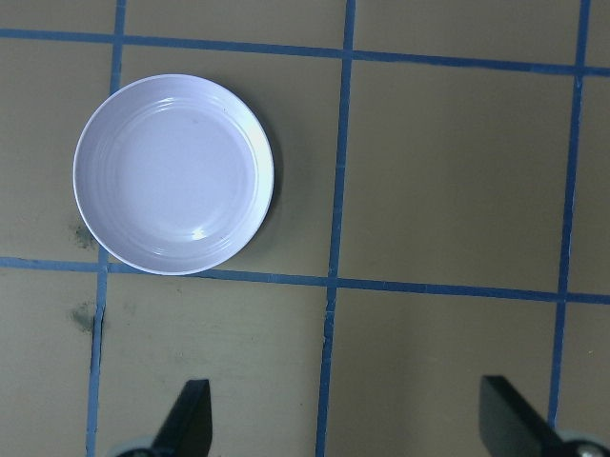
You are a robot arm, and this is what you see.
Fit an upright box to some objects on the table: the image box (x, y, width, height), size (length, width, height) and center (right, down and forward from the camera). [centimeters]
- white plate: [73, 74, 201, 201]; [19.2, 19.2, 2.2]; [-13.0, -5.4, 44.8] cm

